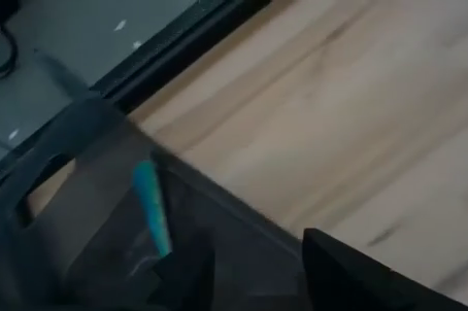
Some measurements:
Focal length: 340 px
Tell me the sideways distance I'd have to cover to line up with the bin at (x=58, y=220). 15.5 cm left
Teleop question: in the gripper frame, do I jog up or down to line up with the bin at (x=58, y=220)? Down
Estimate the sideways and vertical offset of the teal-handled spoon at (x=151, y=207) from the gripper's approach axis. 7.2 cm left and 4.3 cm down
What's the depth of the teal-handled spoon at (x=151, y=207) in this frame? About 24.9 cm
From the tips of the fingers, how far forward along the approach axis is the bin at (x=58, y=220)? About 14.9 cm
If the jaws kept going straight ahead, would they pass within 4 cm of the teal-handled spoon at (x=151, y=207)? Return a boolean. False
